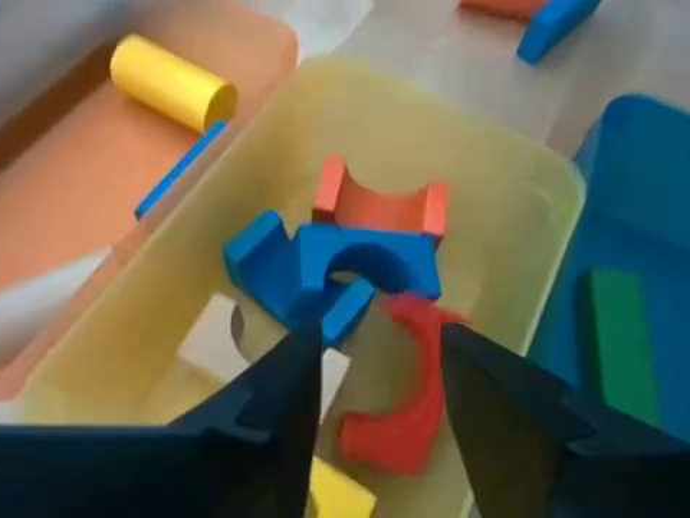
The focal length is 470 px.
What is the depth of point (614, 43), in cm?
32.2
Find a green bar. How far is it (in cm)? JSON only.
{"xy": [613, 330], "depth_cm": 20.9}
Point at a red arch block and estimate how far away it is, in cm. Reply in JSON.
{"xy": [350, 206], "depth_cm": 21.8}
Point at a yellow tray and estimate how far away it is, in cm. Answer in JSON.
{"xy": [111, 379], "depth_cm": 17.3}
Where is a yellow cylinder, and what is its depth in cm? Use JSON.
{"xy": [155, 76], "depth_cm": 23.3}
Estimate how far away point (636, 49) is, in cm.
32.2
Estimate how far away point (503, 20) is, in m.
0.322
